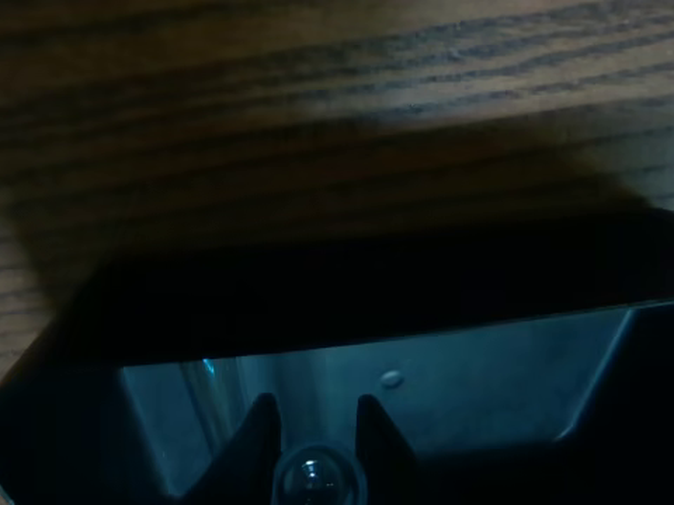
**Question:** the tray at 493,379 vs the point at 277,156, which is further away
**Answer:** the tray at 493,379

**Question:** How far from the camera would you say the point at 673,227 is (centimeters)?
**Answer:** ~11.8 centimeters

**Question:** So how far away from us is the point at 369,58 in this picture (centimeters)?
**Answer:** ~9.5 centimeters

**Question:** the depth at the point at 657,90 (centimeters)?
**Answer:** ~11.4 centimeters

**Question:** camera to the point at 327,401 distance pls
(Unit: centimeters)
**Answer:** ~14.9 centimeters

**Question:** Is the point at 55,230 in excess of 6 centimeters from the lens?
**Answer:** yes

